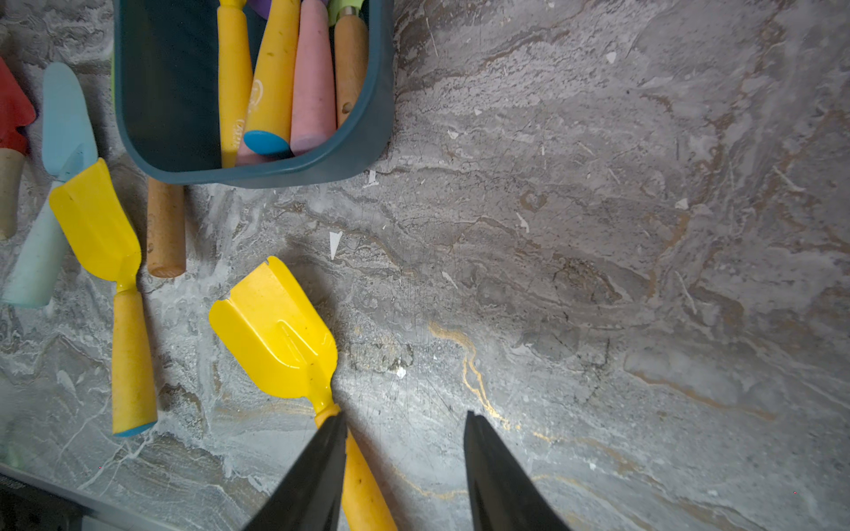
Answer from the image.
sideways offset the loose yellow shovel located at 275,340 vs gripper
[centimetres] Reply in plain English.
For the loose yellow shovel located at 275,340: 9.6 cm left.

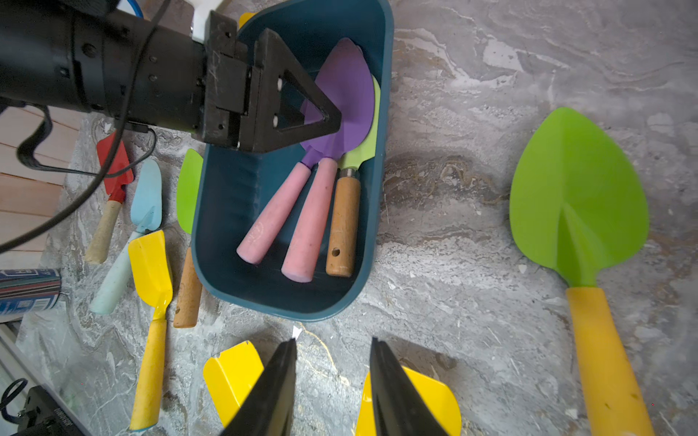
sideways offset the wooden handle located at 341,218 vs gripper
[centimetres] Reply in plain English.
For the wooden handle located at 341,218: 0.4 cm right.

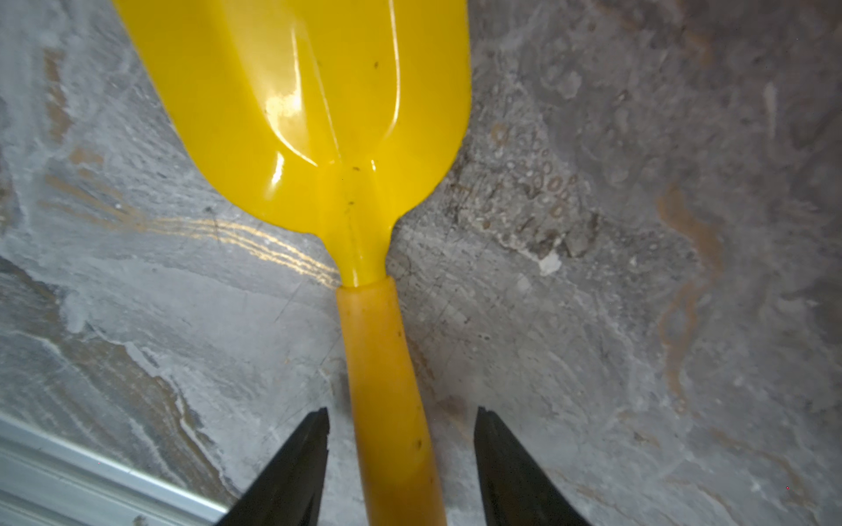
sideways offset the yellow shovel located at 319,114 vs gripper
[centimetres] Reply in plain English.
For the yellow shovel located at 319,114: 2.2 cm left.

